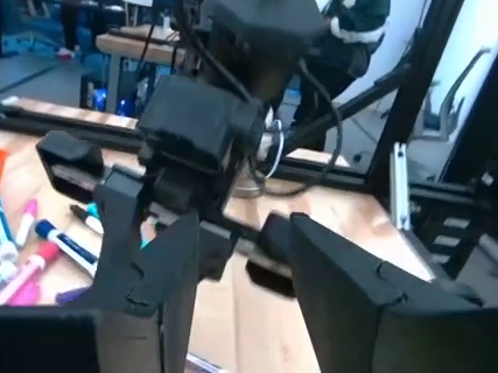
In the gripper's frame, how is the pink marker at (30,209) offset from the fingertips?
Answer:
230mm to the left, 149mm down, 313mm forward
